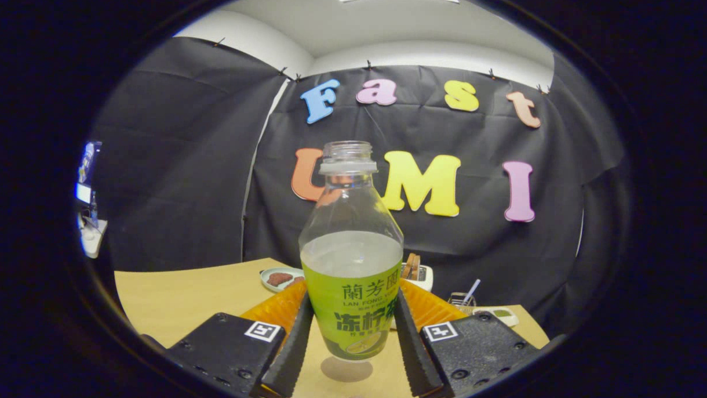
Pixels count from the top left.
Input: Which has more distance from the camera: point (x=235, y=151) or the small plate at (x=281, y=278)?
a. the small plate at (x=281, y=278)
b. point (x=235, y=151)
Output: b
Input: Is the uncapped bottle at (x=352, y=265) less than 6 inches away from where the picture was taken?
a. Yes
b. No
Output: a
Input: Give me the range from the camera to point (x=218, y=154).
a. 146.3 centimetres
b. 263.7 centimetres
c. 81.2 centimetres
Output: c
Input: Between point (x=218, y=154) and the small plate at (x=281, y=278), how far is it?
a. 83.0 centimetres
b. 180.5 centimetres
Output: a
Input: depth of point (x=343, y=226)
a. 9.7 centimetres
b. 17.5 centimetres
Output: a
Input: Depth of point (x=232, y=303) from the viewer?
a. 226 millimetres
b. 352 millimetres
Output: b
